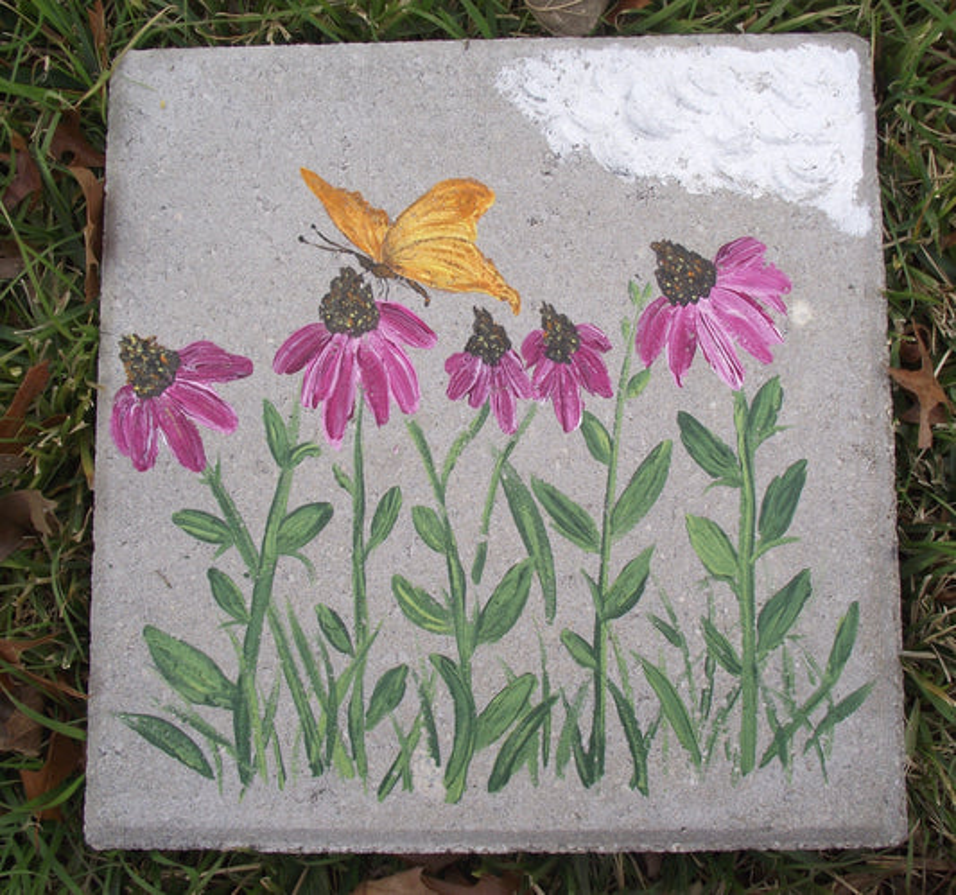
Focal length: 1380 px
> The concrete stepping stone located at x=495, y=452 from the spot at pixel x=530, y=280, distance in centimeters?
about 6.7 centimetres
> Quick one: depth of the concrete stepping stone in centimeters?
about 52.0 centimetres
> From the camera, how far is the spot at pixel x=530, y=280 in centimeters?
about 52.4 centimetres
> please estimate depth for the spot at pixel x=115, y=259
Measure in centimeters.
about 53.1 centimetres
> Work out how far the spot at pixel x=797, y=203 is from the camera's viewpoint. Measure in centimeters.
about 52.9 centimetres
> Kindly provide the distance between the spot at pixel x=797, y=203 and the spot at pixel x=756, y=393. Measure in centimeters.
about 7.6 centimetres
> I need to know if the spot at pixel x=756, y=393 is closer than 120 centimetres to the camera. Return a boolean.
true
